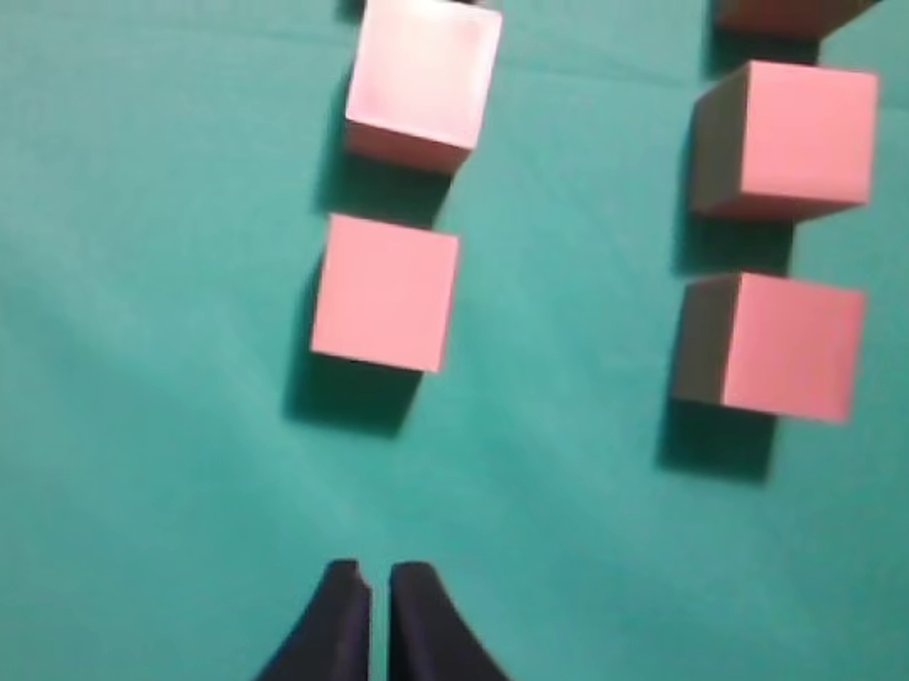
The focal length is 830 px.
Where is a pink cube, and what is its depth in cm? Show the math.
Pixel: (785, 134)
Edges: (779, 217), (789, 64)
Span in the image = √((789 - 779)² + (217 - 64)²) = 153 px
Physical span ≈ 3.5 cm
Depth = focal length · physical span / span in the image = 830 · 3.5 / 153 = 19.0 cm
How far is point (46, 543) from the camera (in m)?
0.208
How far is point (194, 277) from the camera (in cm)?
20.9
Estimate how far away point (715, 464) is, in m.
0.218
